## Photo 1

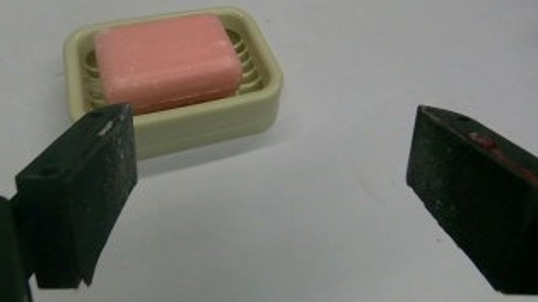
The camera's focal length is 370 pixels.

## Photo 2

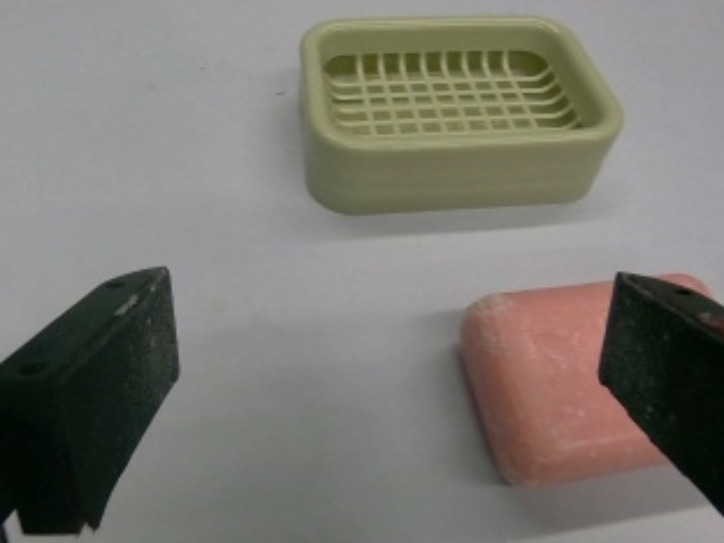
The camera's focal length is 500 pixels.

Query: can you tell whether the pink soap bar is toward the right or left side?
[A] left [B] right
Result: B
